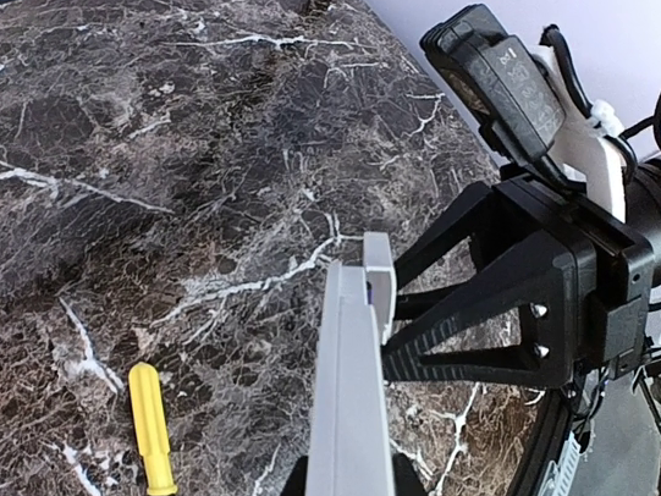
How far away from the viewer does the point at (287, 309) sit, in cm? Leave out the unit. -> 32.5
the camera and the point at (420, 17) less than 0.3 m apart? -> Nope
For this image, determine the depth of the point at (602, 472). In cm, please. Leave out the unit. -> 50.2
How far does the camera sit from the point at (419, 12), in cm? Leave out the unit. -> 66.8
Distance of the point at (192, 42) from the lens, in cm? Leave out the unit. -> 37.9
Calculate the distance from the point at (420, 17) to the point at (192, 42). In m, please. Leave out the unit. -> 0.471
